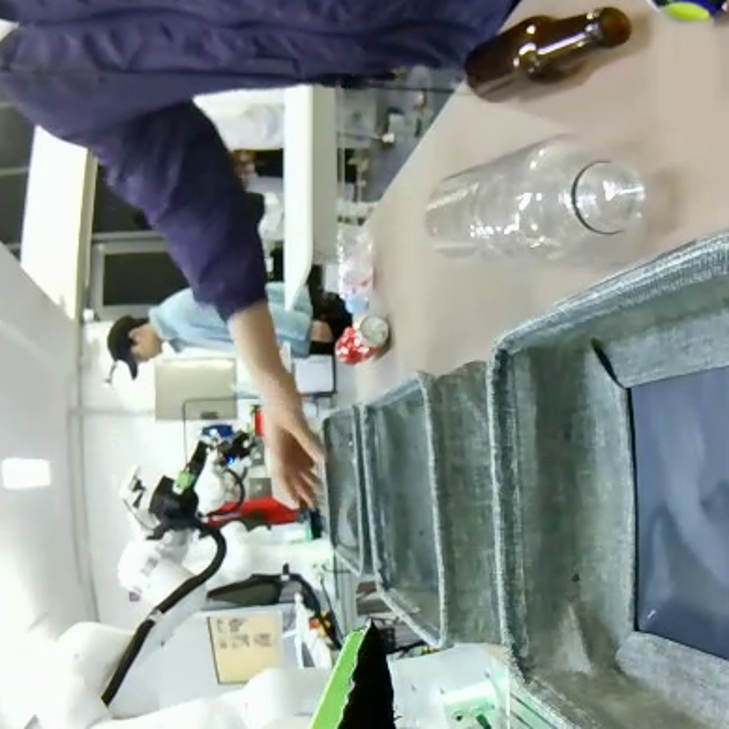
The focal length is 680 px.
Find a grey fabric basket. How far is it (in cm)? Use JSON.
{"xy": [446, 426], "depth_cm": 50.2}
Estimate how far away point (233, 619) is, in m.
3.045
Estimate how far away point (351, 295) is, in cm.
107.1
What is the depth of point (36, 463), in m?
4.308
